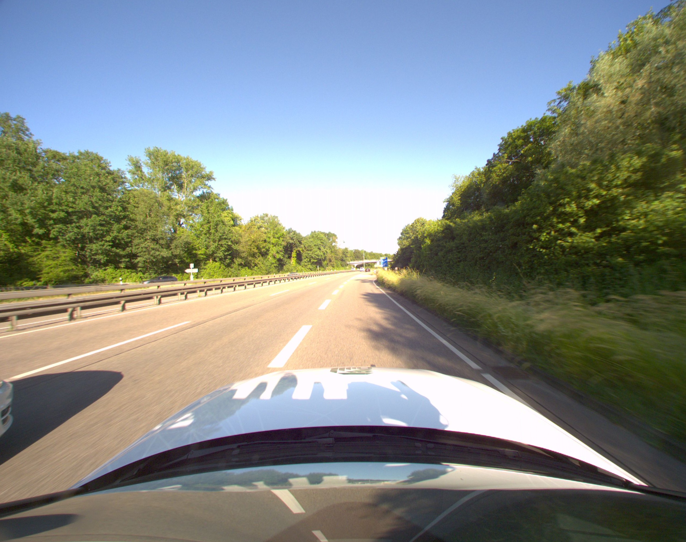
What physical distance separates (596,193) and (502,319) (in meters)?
6.42

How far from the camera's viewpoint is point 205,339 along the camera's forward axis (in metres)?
5.73

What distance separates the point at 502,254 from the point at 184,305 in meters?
14.5

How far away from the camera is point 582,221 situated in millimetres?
8348

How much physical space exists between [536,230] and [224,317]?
11675mm

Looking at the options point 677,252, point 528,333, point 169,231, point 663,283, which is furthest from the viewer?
point 169,231

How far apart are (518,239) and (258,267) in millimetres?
68893

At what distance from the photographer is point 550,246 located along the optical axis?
949 centimetres

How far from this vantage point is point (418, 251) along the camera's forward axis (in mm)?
28367

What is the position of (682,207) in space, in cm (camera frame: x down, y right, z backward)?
(-147, 799, -613)

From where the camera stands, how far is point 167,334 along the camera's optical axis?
6.24 metres

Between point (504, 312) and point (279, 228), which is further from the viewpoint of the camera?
point (279, 228)

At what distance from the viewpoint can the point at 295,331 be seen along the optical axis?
6.34 metres

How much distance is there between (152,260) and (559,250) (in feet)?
174

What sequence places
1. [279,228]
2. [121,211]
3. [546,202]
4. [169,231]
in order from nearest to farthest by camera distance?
[546,202] → [121,211] → [169,231] → [279,228]

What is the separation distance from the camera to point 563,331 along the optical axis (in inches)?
131

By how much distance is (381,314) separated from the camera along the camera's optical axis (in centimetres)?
851

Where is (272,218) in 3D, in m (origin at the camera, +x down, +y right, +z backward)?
(-15.35, -22.93, -78.15)

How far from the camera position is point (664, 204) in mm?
6956

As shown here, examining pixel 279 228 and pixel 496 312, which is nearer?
pixel 496 312

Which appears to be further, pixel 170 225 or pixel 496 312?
pixel 170 225

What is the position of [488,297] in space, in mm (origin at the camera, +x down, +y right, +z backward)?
(532, 2722, -4951)

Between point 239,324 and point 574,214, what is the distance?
11275mm
